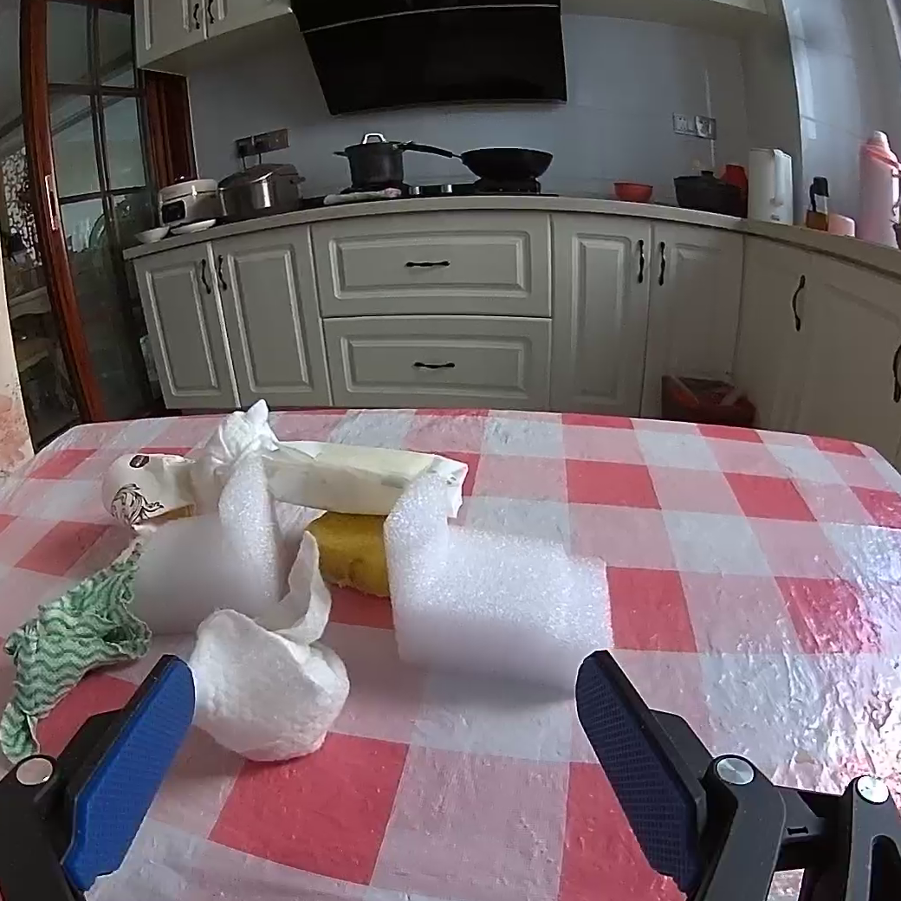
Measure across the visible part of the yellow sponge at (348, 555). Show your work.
True span ≈ 3.5 cm
Edges: (346, 514), (350, 589)
Span in pixels = sqrt((350 - 346)^2 + (589 - 514)^2) = 75 px
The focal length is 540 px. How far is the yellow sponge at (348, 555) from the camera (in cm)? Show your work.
Depth = focal length * true span / span in pixels = 540 * 3.5 / 75 = 25.2 cm
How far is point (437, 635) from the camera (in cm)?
19.2
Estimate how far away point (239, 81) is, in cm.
167.7
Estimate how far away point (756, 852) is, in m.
0.047
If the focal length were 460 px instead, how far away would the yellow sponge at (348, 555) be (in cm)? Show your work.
Depth = focal length * true span / span in pixels = 460 * 3.5 / 75 = 21.5 cm
